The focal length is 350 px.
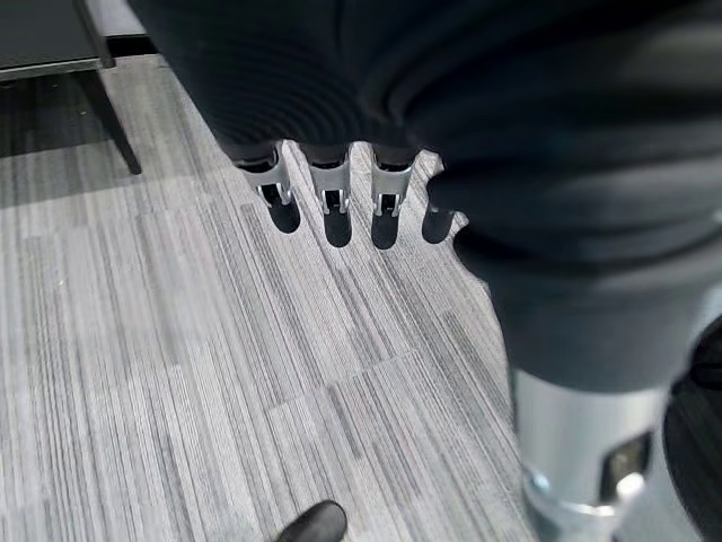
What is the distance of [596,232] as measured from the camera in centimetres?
5.7

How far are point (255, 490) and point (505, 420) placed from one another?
412 millimetres

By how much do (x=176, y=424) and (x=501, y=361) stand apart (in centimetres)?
54.5

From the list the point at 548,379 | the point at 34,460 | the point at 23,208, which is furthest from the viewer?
the point at 23,208

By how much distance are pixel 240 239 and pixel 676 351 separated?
26.69 inches

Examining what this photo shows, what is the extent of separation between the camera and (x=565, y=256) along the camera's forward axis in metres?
0.06

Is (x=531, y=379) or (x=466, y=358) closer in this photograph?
(x=531, y=379)

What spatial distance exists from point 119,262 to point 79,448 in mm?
296

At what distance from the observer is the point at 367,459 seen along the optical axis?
0.54 meters

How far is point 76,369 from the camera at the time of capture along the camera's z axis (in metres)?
0.53

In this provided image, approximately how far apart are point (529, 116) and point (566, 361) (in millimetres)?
49

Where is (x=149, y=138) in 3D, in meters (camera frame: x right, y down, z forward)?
(-0.449, -0.314, 0.725)

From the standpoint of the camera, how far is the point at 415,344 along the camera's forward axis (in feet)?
2.07

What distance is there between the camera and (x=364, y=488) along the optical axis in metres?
0.53

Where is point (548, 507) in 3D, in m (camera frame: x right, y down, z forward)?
(0.050, 0.060, 0.098)

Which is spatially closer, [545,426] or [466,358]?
[545,426]

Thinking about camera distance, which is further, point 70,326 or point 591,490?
point 70,326

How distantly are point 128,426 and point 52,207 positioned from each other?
1.400 ft

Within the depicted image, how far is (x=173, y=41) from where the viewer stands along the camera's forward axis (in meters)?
0.06

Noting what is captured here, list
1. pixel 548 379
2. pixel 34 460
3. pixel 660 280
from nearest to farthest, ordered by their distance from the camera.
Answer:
pixel 660 280 < pixel 548 379 < pixel 34 460

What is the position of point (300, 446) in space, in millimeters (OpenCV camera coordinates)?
(-103, 235, 535)

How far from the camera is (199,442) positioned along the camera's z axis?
51.8cm

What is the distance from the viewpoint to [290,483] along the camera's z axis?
1.688 feet
